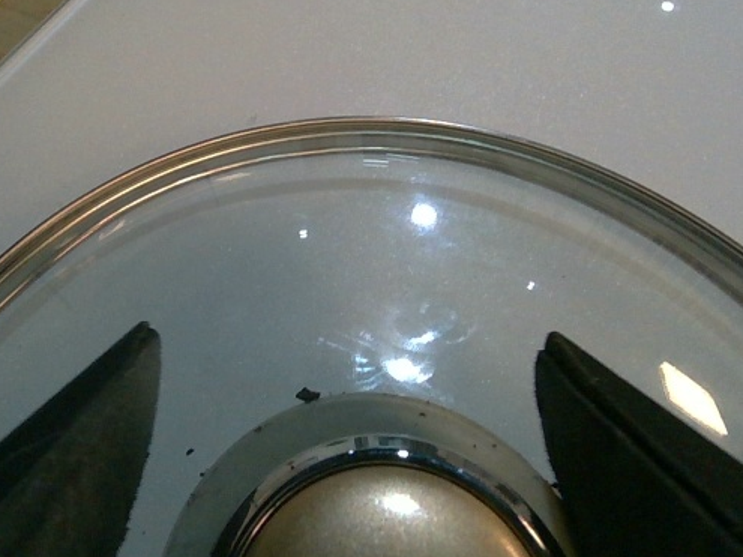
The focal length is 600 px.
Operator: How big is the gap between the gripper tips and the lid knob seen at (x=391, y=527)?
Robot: About 36 millimeters
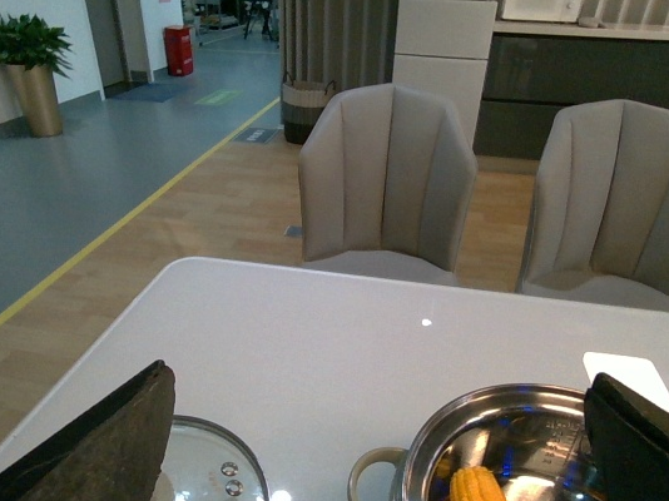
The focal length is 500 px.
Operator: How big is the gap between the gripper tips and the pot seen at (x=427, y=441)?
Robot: About 290 millimeters
